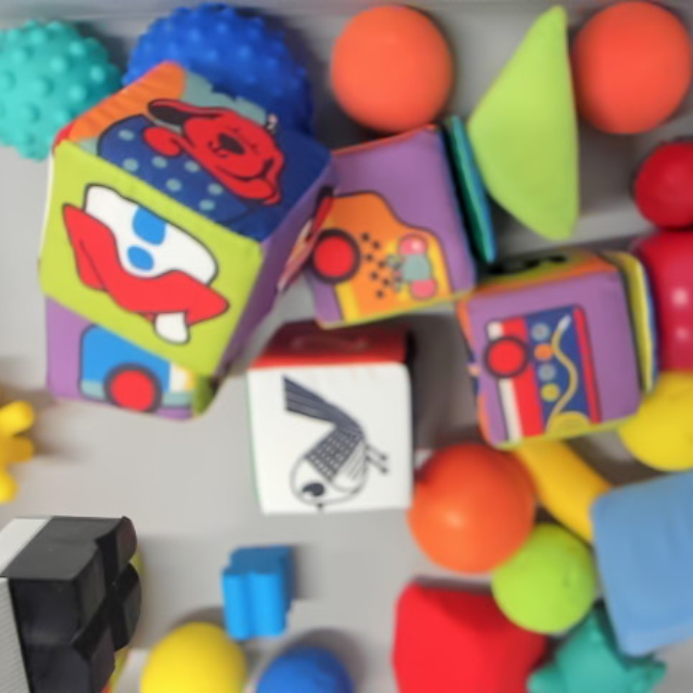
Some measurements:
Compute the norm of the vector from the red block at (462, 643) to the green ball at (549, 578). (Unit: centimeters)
6.7 cm
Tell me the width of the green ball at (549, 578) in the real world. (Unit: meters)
0.059 m
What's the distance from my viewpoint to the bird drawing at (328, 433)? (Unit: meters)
0.361 m
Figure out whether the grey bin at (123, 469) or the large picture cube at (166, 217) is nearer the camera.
the large picture cube
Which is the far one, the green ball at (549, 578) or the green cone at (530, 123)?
the green ball
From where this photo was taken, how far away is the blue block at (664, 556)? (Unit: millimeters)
385 mm
